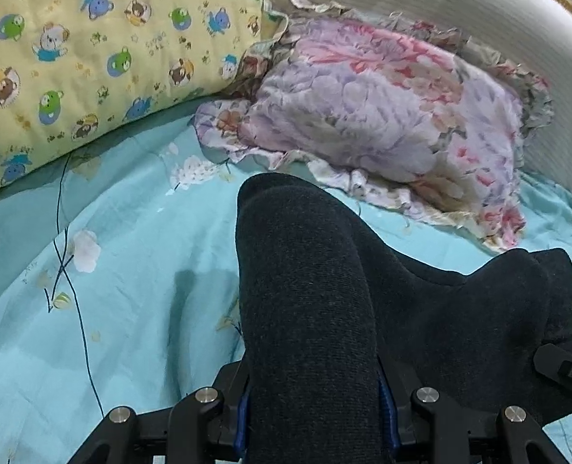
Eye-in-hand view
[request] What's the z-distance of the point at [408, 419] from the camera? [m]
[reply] Looks like 0.062 m.
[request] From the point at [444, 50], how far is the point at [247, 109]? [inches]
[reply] I get 10.7 in.
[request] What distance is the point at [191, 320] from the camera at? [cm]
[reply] It's about 18.8 cm away.
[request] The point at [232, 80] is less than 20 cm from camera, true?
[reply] No
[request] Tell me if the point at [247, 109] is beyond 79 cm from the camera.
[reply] No
